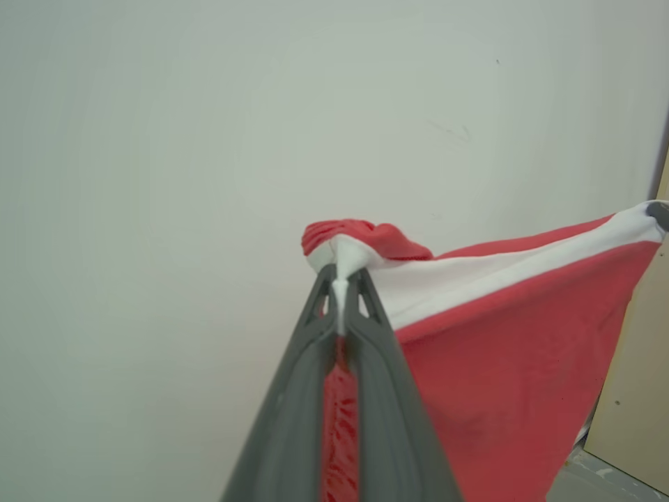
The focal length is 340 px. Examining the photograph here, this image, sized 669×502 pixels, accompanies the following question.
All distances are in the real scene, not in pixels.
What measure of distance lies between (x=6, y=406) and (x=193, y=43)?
0.269 meters

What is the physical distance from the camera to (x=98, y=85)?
204 millimetres

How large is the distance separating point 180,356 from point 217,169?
0.152 m

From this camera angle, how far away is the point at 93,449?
246 mm

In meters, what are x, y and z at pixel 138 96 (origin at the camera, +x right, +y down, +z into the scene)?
(-0.130, -0.102, 0.218)

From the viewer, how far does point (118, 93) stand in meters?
0.211

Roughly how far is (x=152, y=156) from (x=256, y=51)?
4.57 inches

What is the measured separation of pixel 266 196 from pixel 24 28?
7.12 inches

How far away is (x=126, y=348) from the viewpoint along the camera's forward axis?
24.6 centimetres

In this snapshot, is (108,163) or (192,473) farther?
(192,473)

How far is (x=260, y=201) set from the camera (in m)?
0.290

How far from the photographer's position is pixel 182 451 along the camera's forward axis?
0.961 ft

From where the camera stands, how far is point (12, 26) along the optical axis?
6.78 inches

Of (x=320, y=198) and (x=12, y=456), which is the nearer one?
(x=12, y=456)

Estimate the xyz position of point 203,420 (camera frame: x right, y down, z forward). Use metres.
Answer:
(-0.115, 0.147, 0.298)

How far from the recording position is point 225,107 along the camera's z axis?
10.04 inches

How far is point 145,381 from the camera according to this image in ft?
0.852

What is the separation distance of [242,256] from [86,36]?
0.586 feet

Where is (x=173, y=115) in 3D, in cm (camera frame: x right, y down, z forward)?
(-11.3, -9.5, 23.4)

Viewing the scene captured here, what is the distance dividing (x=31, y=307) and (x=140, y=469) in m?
0.159

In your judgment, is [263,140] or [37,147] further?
[263,140]
